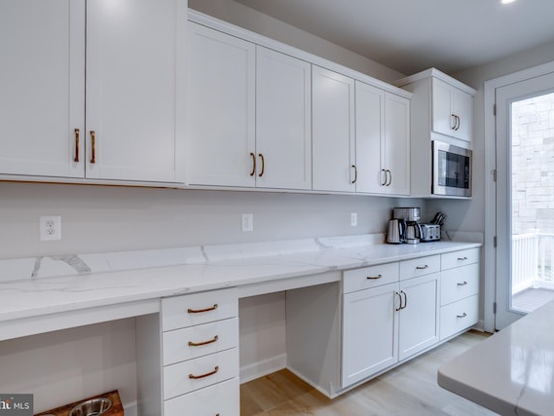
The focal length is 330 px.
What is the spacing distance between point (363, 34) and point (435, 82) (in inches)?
30.1

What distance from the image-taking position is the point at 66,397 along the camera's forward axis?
1651 mm

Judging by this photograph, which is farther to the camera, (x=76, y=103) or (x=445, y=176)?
(x=445, y=176)

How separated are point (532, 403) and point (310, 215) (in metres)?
2.07

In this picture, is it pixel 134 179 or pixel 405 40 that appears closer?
pixel 134 179

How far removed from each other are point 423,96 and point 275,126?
159 cm

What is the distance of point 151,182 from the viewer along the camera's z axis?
1.57 metres

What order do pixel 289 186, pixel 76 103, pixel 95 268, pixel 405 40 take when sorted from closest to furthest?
pixel 76 103, pixel 95 268, pixel 289 186, pixel 405 40

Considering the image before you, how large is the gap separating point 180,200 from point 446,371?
1666 millimetres

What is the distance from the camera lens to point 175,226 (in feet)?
6.42

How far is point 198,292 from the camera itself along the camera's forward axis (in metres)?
1.44

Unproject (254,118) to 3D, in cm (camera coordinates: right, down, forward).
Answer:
(-13, -53, 194)

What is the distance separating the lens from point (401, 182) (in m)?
2.85

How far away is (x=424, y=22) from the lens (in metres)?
2.46

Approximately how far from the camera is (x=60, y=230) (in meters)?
1.63

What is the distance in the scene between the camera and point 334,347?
2.02 meters

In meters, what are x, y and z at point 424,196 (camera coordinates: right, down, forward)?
(1.30, -0.10, 2.88)

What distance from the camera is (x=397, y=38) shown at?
2.68 metres

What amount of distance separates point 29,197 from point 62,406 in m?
1.05

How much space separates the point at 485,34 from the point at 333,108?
1487 mm

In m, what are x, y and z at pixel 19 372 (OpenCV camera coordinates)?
(-1.22, 0.78, 1.54)

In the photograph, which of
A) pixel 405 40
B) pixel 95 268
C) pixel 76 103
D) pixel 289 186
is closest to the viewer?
pixel 76 103

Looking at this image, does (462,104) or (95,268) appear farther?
(462,104)
